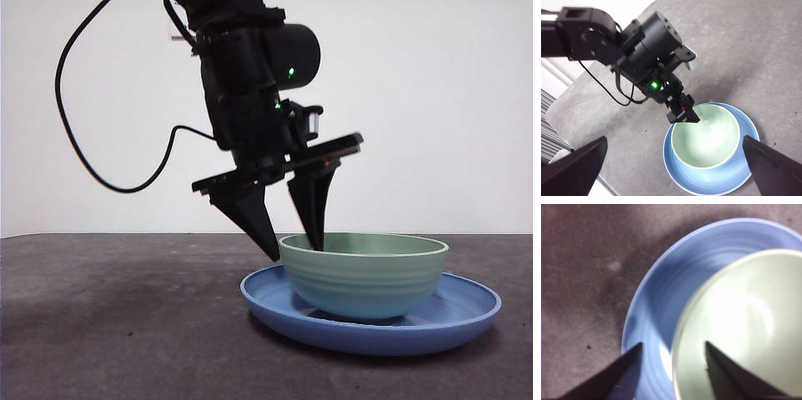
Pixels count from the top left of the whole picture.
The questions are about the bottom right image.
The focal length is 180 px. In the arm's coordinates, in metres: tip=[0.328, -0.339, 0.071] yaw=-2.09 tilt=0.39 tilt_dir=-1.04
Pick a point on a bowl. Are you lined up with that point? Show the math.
Bowl: at (745, 326)
Going straight down, the gripper lands at: (676, 346)
Offset right in the image ≈ 0.072 m
Offset up in the image ≈ 0.005 m
Image right, in the arm's axes = (cos(yaw), sin(yaw)) = (cos(-2.09), sin(-2.09)) = (-0.496, -0.868)
Image up, in the arm's axes = (-sin(yaw), cos(yaw)) = (0.868, -0.496)
Move = offset right × image right + offset up × image up = 0.072 × (-0.496, -0.868) + 0.005 × (0.868, -0.496) = (-0.031, -0.065) m
Goal = tip + move = (0.328, -0.339) + (-0.031, -0.065) = (0.297, -0.404) m
Distance to move = √((-0.031)² + (-0.065)²) = 0.072 m
Lined up (within 0.02 m)? 0.072 ≥ 0.02, so no
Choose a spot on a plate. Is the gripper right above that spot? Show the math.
Plate: at (659, 298)
Going straight down, the gripper lands at: (676, 346)
Offset right in the image ≈ -0.007 m
Offset up in the image ≈ 0.032 m
Image right, in the arm's axes = (cos(yaw), sin(yaw)) = (cos(-2.09), sin(-2.09)) = (-0.496, -0.868)
Image up, in the arm's axes = (-sin(yaw), cos(yaw)) = (0.868, -0.496)
Move = offset right × image right + offset up × image up = -0.007 × (-0.496, -0.868) + 0.032 × (0.868, -0.496) = (0.031, -0.010) m
Goal = tip + move = (0.328, -0.339) + (0.031, -0.010) = (0.359, -0.349) m
Distance to move = √(0.031² + (-0.010)²) = 0.033 m
Lined up (within 0.02 m)? 0.033 ≥ 0.02, so no
